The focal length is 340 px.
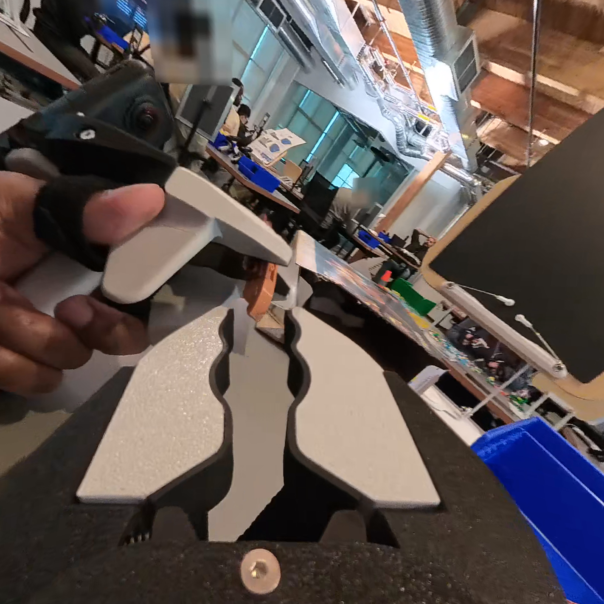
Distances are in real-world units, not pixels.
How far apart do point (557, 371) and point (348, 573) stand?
611mm

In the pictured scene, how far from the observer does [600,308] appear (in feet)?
1.836

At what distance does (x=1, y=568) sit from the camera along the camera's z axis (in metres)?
0.043

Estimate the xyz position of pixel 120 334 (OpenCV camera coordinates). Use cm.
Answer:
(-8.5, 1.5, 14.7)

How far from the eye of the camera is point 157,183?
5.22 inches

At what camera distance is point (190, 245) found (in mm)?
129

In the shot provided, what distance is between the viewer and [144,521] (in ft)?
0.185

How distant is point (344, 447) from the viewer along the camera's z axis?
7.2 cm

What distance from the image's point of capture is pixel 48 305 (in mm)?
141

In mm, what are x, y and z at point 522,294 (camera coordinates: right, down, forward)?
(339, -6, 595)

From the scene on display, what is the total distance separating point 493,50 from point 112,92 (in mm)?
5436

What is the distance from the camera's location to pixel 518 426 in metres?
0.352

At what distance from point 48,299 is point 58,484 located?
0.115 meters

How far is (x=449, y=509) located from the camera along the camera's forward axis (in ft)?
0.208

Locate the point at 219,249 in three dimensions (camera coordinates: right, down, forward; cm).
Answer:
(-4.2, -2.4, 16.6)
